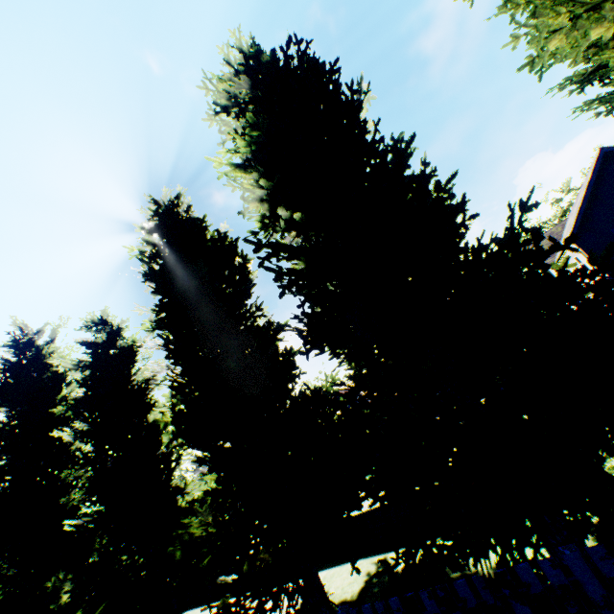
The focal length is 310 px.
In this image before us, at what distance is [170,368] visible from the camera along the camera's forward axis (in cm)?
860

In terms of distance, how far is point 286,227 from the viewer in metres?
5.14

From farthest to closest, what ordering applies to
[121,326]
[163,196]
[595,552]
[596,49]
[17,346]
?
[17,346]
[121,326]
[163,196]
[596,49]
[595,552]

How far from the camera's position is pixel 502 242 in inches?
145

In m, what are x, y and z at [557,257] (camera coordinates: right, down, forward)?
(22.88, -4.51, 28.00)

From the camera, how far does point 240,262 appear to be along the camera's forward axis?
9141 millimetres

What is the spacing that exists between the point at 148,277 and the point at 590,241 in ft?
96.1

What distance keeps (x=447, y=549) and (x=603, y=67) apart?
881cm

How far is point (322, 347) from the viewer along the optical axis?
5.60 metres

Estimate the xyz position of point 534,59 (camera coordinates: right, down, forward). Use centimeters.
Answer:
(514, -559, 692)

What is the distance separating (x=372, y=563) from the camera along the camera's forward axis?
7.41 meters

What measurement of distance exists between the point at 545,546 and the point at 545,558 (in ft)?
7.19

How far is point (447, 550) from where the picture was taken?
12.2 feet

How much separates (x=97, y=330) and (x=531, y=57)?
15.5 meters

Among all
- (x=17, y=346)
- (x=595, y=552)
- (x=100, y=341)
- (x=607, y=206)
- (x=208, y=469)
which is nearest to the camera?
(x=595, y=552)

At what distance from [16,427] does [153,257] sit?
8.67 metres

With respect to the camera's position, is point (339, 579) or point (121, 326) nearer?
point (339, 579)

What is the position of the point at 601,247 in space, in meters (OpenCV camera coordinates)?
(21.40, -4.36, 22.34)

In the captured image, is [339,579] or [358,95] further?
[339,579]

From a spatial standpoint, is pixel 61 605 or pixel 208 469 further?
pixel 61 605

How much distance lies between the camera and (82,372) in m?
10.7

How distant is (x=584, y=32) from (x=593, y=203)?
23670 millimetres

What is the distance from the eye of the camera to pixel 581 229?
2302cm
